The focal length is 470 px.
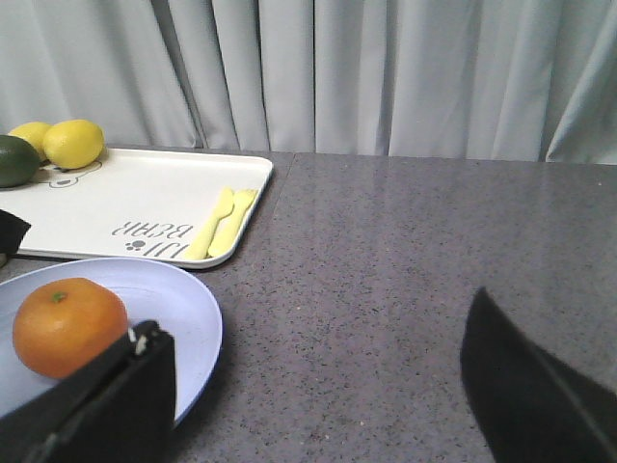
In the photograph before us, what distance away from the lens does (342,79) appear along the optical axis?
0.68 meters

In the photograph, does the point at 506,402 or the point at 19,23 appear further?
the point at 19,23

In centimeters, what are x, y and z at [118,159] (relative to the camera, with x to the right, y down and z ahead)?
(-27.5, -8.9, 70.1)

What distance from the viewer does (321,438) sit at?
1.020 feet

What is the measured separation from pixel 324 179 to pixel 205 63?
241 millimetres

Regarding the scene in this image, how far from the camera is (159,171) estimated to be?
0.67m

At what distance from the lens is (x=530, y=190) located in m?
0.62

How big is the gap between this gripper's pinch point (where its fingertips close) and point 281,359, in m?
0.27

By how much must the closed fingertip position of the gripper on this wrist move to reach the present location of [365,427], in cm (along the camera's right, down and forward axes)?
(3.7, 10.6, 20.1)

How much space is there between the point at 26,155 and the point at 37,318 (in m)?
0.36

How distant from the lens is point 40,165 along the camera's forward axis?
0.64 meters

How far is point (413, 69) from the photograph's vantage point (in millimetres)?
647

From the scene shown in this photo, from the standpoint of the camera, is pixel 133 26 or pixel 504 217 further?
pixel 133 26

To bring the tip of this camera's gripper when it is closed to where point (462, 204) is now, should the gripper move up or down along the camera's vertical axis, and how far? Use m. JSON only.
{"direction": "up", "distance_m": 0.051}

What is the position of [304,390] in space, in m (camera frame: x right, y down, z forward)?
(-0.001, 0.123, 0.344)

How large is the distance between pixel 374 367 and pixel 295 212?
0.25 meters

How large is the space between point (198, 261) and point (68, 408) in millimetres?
388

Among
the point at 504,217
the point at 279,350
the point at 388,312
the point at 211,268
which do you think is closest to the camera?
the point at 279,350

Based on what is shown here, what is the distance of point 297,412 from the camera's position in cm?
32.8

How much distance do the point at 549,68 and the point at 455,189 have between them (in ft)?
0.66

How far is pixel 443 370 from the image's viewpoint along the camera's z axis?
1.180 feet

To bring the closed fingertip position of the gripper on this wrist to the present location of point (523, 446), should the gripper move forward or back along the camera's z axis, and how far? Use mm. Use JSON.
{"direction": "back", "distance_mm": 29}

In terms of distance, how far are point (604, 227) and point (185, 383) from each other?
479 mm

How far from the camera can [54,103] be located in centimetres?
75.7

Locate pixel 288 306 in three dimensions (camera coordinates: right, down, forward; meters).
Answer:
(-0.015, 0.077, 0.425)

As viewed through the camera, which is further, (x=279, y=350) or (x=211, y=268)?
(x=211, y=268)

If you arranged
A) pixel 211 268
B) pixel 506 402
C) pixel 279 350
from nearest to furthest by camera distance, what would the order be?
pixel 506 402
pixel 279 350
pixel 211 268
